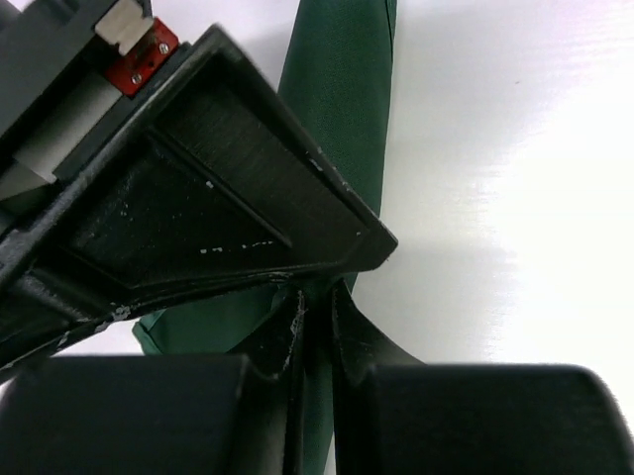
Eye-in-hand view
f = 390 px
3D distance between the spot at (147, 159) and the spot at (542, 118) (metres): 0.132
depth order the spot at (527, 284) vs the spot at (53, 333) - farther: spot at (527, 284)
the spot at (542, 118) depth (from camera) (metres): 0.138
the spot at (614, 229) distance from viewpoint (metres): 0.130
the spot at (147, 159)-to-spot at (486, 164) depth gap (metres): 0.062
